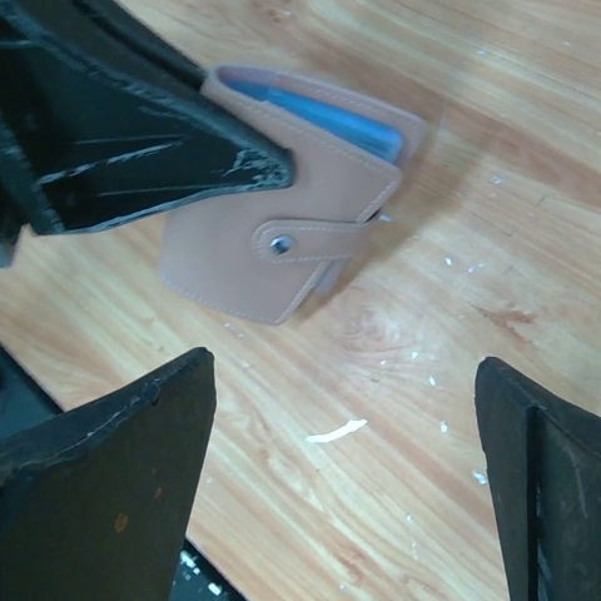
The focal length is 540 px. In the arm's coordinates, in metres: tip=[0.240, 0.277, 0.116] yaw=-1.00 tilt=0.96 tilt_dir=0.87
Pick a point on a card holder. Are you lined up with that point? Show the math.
Card holder: pixel (258, 247)
Where the gripper would land if lowered vertically: (441, 341)
Gap right in the picture ≈ -0.059 m
Gap up in the picture ≈ 0.040 m
Picture right, in the arm's axes = (cos(yaw), sin(yaw)) = (cos(-1.00), sin(-1.00)) = (0.540, -0.841)
Picture up, in the arm's axes = (-sin(yaw), cos(yaw)) = (0.841, 0.540)
Move = gap right × picture right + gap up × picture up = -0.059 × (0.540, -0.841) + 0.040 × (0.841, 0.540) = (0.002, 0.071) m
New position = tip + move = (0.240, 0.277) + (0.002, 0.071) = (0.242, 0.348) m
Length of the move = √(0.002² + 0.071²) = 0.071 m
Lined up (within 0.02 m)? 0.071 ≥ 0.02, so no
